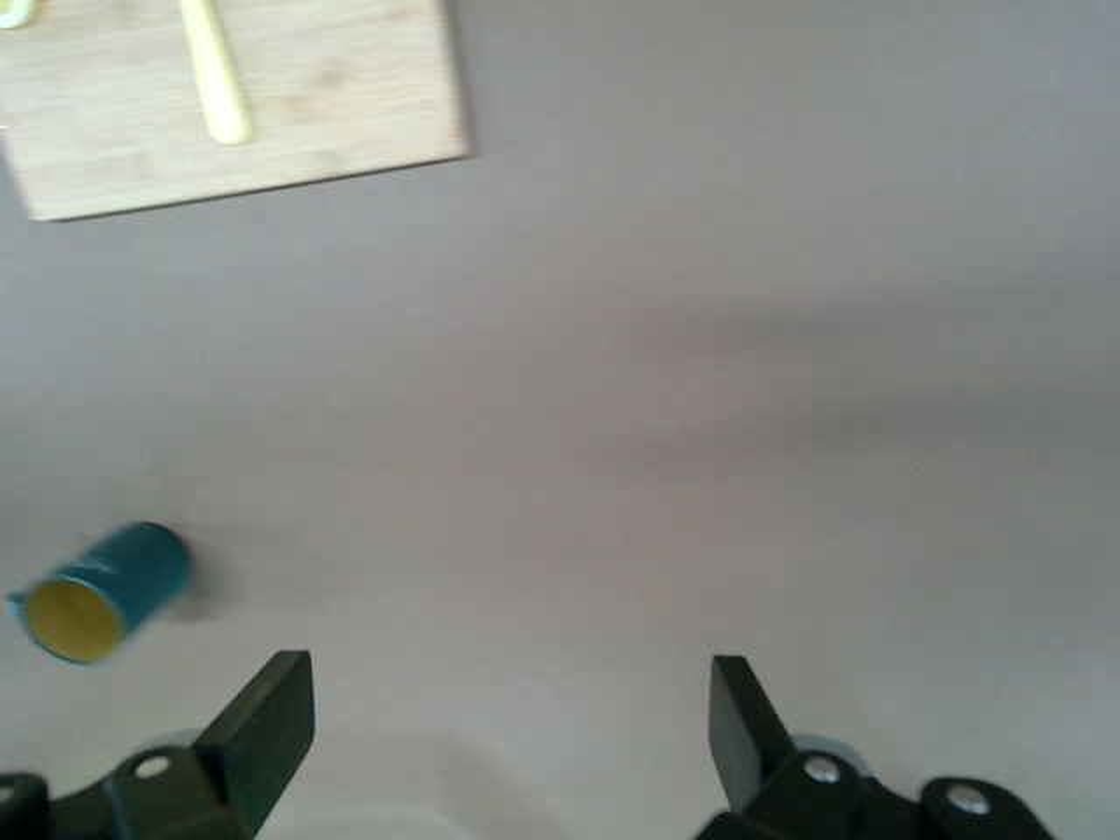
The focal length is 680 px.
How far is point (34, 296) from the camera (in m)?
0.538
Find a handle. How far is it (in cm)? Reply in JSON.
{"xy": [216, 74], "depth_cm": 46.4}
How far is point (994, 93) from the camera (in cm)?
45.5
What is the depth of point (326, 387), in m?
0.548
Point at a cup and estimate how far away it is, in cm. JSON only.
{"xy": [79, 613], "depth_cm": 54.6}
